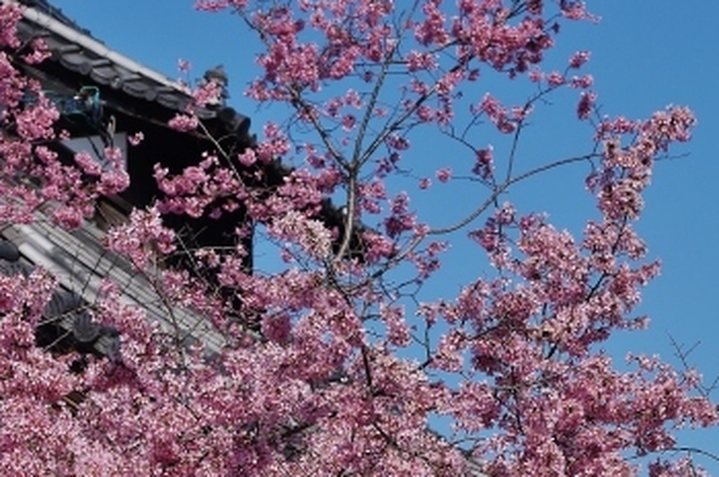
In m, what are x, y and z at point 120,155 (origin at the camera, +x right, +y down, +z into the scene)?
(-1.91, -0.66, 12.86)

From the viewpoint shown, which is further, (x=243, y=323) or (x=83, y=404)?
(x=243, y=323)

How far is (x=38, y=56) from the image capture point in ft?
43.4

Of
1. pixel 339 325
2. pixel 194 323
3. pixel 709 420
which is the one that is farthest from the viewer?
pixel 194 323

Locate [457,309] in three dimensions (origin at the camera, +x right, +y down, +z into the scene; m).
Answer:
(0.45, 0.33, 7.54)

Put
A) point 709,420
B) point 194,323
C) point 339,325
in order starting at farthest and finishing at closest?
1. point 194,323
2. point 709,420
3. point 339,325

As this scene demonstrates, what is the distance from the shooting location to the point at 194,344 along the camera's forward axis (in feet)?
31.9

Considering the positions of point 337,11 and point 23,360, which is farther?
point 337,11

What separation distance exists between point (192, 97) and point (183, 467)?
855 cm

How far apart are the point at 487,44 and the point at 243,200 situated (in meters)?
2.20

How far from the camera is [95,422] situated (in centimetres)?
695

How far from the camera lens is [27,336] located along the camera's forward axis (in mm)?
7391

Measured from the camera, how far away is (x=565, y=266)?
7.74 m

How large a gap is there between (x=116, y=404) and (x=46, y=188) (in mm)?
5344

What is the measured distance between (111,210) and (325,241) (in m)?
9.82

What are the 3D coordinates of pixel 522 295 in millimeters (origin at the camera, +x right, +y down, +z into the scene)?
(753, 263, 7482)

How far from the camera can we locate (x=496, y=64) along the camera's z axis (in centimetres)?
1143

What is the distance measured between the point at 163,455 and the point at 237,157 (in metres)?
6.26

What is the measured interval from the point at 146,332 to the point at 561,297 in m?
2.05

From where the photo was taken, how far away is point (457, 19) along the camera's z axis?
11.4 metres

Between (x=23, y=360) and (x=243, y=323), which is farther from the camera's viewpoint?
(x=243, y=323)

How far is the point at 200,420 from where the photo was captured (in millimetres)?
6766

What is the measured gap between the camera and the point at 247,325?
9.90 m
